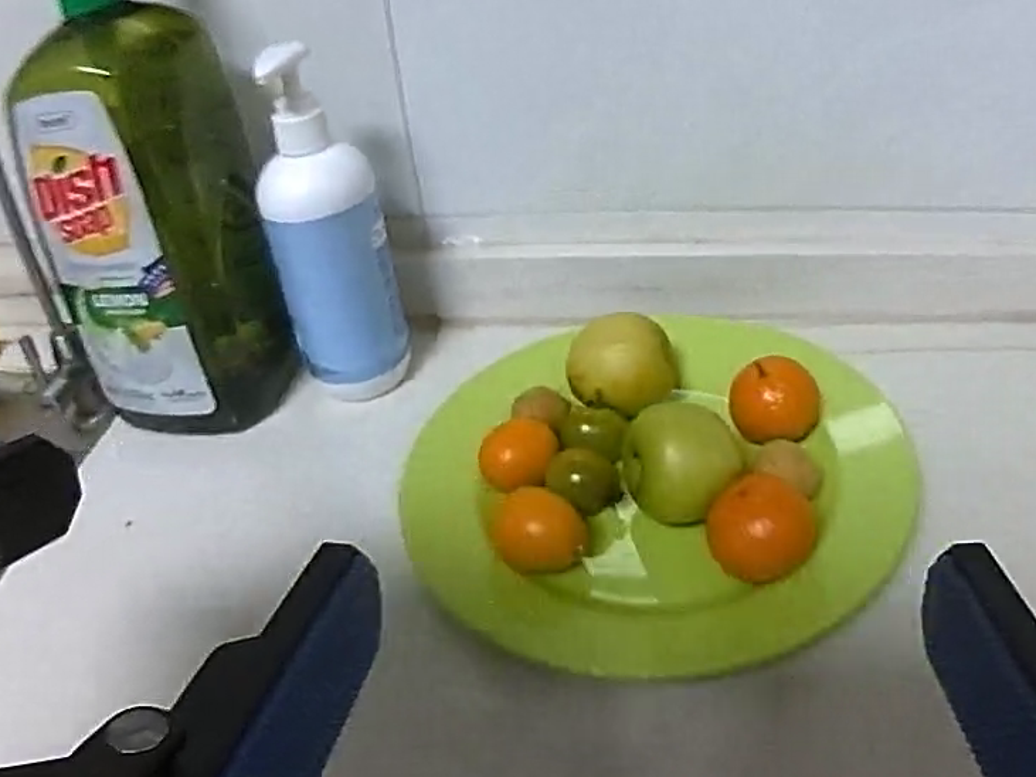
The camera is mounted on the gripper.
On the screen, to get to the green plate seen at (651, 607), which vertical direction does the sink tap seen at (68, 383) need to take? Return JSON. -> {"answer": "down"}
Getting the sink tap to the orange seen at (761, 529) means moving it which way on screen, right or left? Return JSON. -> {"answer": "right"}
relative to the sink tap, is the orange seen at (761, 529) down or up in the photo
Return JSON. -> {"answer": "down"}
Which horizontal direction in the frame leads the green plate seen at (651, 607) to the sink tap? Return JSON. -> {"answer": "left"}
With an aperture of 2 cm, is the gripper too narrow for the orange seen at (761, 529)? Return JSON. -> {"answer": true}
